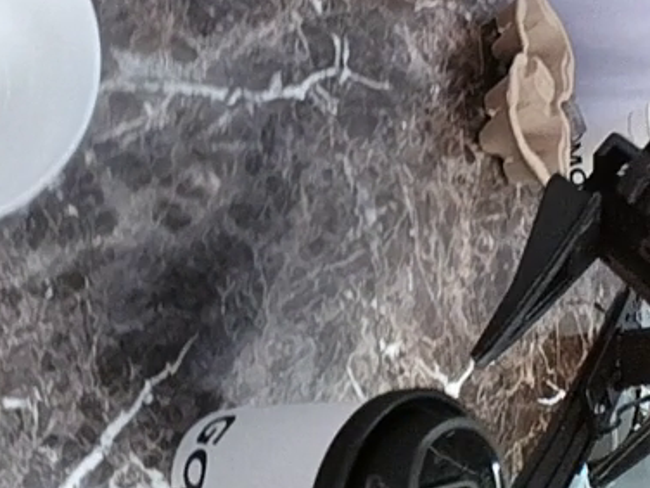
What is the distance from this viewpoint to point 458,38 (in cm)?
46.9

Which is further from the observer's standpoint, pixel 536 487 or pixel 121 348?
pixel 536 487

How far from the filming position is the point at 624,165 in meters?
0.21

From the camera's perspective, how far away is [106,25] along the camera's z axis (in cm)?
24.8

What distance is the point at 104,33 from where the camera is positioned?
0.25 meters

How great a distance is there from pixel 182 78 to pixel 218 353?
13.2cm

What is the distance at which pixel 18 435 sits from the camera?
198 mm

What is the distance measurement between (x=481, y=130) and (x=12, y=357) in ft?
1.25

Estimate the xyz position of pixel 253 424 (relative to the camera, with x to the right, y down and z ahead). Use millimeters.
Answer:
(-26, 68, 215)

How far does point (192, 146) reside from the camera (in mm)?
274

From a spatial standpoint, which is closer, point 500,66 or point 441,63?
point 441,63

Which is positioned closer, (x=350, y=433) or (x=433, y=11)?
(x=350, y=433)

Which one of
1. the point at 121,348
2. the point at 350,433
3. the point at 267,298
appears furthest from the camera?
the point at 267,298

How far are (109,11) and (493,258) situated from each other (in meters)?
0.32

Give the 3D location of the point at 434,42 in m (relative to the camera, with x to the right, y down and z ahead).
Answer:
(0.088, -0.155, 0.440)

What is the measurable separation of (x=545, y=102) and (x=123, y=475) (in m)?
0.43

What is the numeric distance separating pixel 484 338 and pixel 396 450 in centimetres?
8.0

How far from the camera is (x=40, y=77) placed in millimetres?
181

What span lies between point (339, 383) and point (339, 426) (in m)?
0.14

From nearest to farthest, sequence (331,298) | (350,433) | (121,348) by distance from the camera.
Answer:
(350,433), (121,348), (331,298)

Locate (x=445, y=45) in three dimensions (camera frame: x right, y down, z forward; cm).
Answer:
(9.8, -15.6, 45.1)

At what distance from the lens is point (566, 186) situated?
0.696ft

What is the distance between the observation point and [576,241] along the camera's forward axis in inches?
8.40
